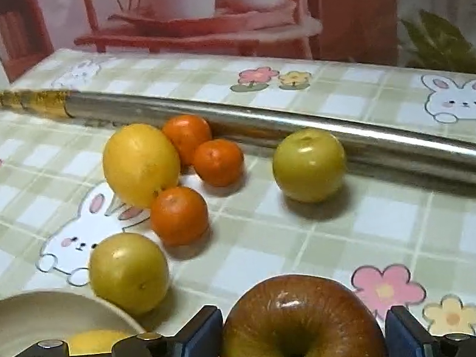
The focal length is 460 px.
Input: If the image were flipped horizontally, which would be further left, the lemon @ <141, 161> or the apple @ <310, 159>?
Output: The apple
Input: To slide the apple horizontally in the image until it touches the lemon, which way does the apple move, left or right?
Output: Left
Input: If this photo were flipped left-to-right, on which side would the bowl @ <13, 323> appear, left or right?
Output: Right
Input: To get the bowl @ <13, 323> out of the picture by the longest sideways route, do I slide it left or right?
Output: Right
